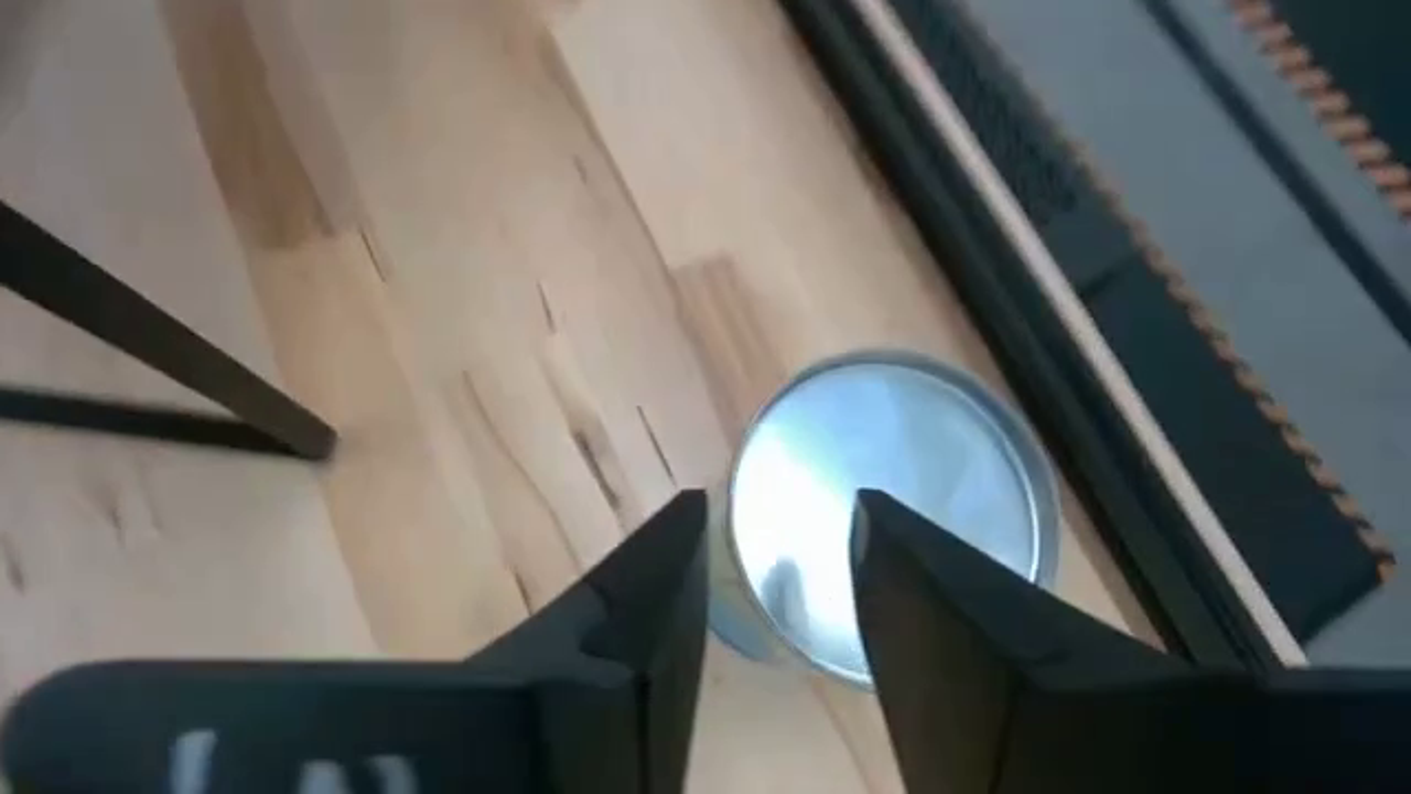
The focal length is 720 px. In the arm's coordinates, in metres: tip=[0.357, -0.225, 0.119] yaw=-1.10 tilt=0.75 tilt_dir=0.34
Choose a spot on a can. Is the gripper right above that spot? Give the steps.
Can: at (931, 459)
Spot straight below the gripper: (756, 557)
Error right in the picture ≈ 0.037 m
Error up in the picture ≈ 0.022 m
Picture right, in the arm's axes = (cos(yaw), sin(yaw)) = (cos(-1.10), sin(-1.10)) = (0.454, -0.891)
Picture up, in the arm's axes = (-sin(yaw), cos(yaw)) = (0.891, 0.454)
Move = error right · picture right + error up · picture up = 0.037 · (0.454, -0.891) + 0.022 · (0.891, 0.454) = (0.036, -0.023) m
Goal = tip + move = (0.357, -0.225) + (0.036, -0.023) = (0.393, -0.248) m
Distance to move = √(0.036² + (-0.023)²) = 0.043 m
Lined up (within 0.02 m)? 0.043 ≥ 0.02, so no
